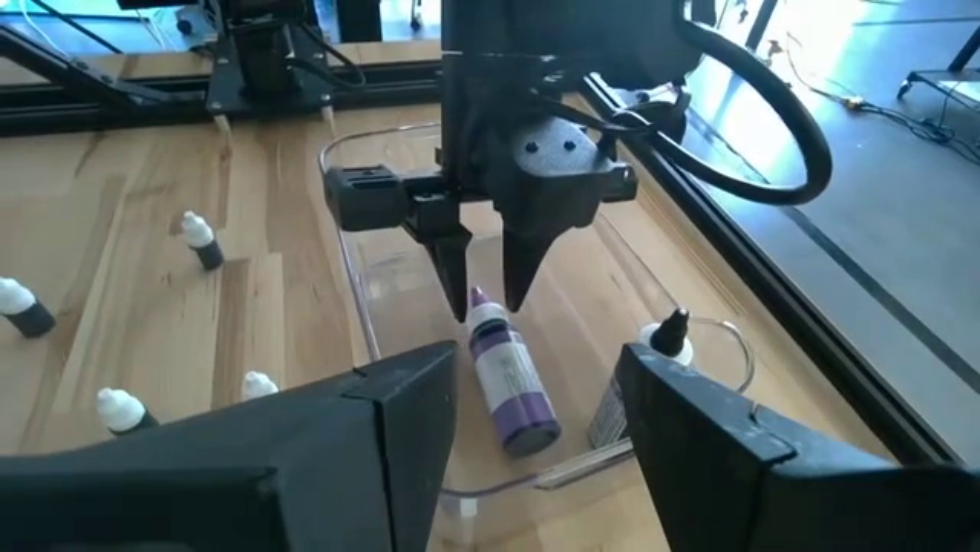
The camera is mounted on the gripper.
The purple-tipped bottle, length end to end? 11 centimetres
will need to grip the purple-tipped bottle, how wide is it 3 centimetres
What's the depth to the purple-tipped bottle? 27 centimetres
